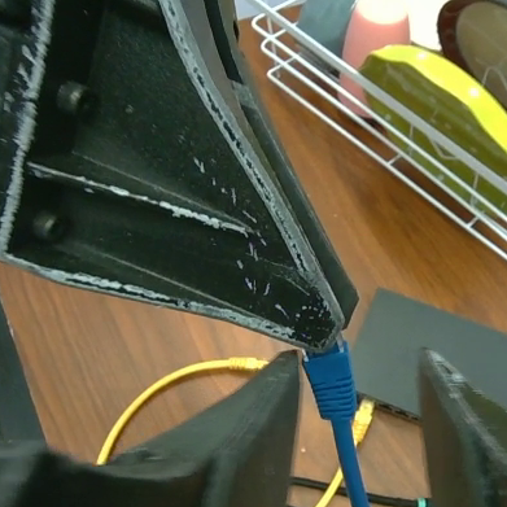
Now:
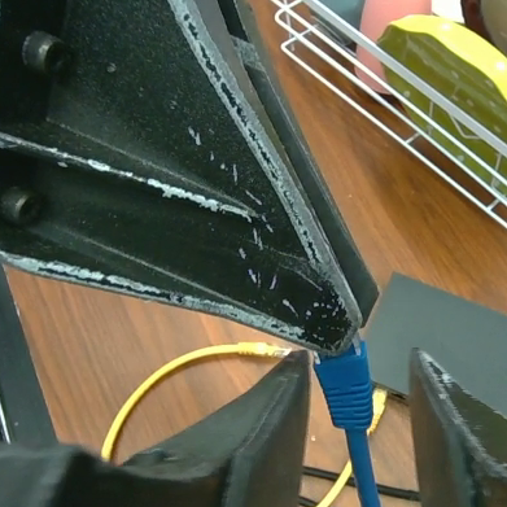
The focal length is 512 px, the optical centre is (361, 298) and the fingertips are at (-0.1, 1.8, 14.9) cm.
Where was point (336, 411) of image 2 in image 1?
[323, 404]
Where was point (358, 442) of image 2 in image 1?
[345, 436]
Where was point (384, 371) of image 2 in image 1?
[371, 381]
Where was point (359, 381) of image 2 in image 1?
[343, 376]
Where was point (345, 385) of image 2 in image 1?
[331, 380]
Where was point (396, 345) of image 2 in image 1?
[382, 356]
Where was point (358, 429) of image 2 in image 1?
[344, 420]
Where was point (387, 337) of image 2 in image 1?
[373, 349]
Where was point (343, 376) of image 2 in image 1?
[329, 372]
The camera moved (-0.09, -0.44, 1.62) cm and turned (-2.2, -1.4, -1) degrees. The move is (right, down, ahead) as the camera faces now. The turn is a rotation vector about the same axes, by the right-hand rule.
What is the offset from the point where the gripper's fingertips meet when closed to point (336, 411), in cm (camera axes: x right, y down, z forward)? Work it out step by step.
Match in image 1: (323, 404)
Lens distortion: small
With the camera's turn undone = (323, 404) rotated by (2.2, 1.4, 1) degrees = (334, 383)
Shift in y = 383 − 411 = -28 px
Pixels from centre = 383 − 298 = 85 px
Depth = (focal length × move down − pixels from centre × move ahead) / shift = (512 × (-0.44) − 85 × 1.62) / (-28) = (-225.28 − 137.7) / (-28) = -362.98 / (-28) = 13.0 cm
Right of the camera = (x − centre x) × depth / focal length = (336 − 361) × 13.0 / 512 = -0.6 cm
Down from the camera = (y − centre y) × depth / focal length = (411 − 298) × 13.0 / 512 = 2.9 cm
Offset = (right, down, depth) − fingertips = (-0.6, 2.9, 13.0) − (-0.1, 1.8, 14.9) = (-0.5, 1.1, -1.9) cm
Between the fingers? yes
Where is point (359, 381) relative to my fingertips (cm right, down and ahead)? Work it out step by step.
Match in image 1: (343, 376)
Lens distortion: small
With the camera's turn undone = (343, 376) rotated by (2.2, 1.4, 1) degrees = (354, 356)
Shift in y = 356 − 381 = -25 px
Pixels from centre = 356 − 298 = 58 px
Depth = (focal length × move down − pixels from centre × move ahead) / shift = (512 × (-0.44) − 58 × 1.62) / (-25) = (-225.28 − 93.96) / (-25) = -319.24 / (-25) = 12.8 cm
Right of the camera = (x − centre x) × depth / focal length = (359 − 361) × 12.8 / 512 = -0.1 cm
Down from the camera = (y − centre y) × depth / focal length = (381 − 298) × 12.8 / 512 = 2.1 cm
Offset = (right, down, depth) − fingertips = (-0.1, 2.1, 12.8) − (-0.1, 1.8, 14.9) = (0.0, 0.3, -2.1) cm
Between the fingers? maybe
